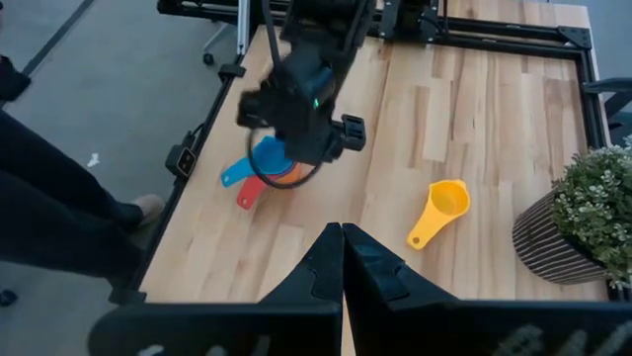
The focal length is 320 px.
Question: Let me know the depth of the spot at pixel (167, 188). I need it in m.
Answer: Estimated at 1.551 meters.

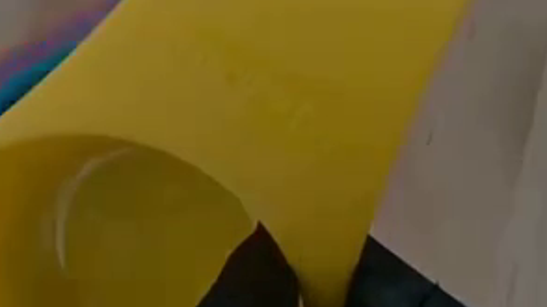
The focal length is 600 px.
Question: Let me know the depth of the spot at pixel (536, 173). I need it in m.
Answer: Estimated at 0.189 meters.

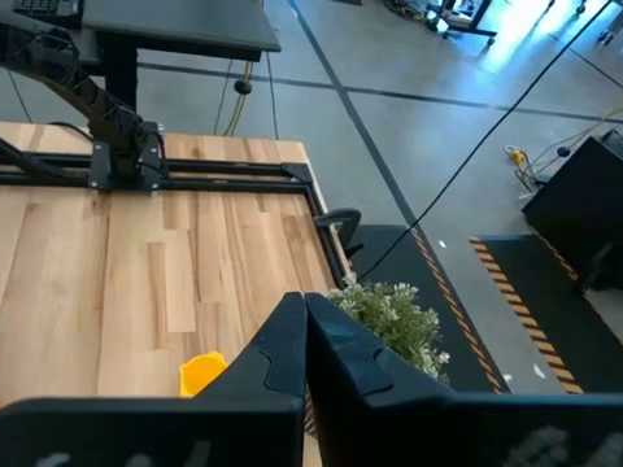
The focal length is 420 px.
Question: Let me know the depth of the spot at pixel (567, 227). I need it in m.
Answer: Estimated at 2.485 meters.

